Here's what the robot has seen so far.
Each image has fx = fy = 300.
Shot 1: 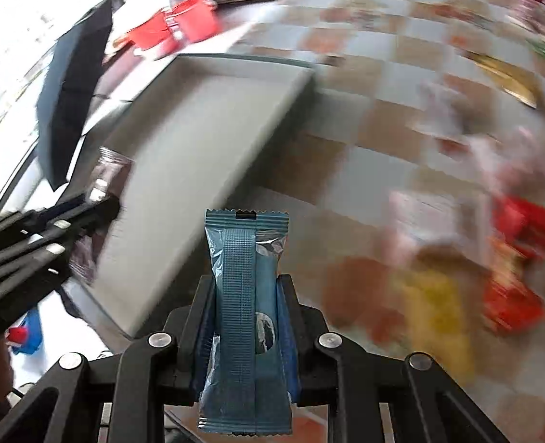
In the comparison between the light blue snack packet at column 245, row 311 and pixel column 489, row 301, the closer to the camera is the light blue snack packet at column 245, row 311.
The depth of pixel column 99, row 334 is 22.3 cm.
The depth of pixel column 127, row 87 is 163.6 cm.
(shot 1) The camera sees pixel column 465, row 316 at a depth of 15.4 cm.
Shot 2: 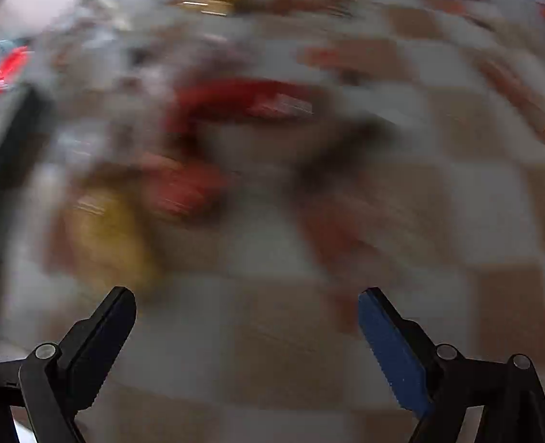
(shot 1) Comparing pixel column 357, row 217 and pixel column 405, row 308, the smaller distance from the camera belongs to pixel column 405, row 308.
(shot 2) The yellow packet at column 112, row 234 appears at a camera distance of 15.0 cm.
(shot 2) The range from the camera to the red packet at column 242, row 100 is 17.0 cm.
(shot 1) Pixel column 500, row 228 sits 16.3 cm from the camera.
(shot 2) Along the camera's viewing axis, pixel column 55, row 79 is 26.1 cm out.
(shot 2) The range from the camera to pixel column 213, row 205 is 16.5 cm.
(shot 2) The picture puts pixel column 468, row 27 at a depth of 20.9 cm.
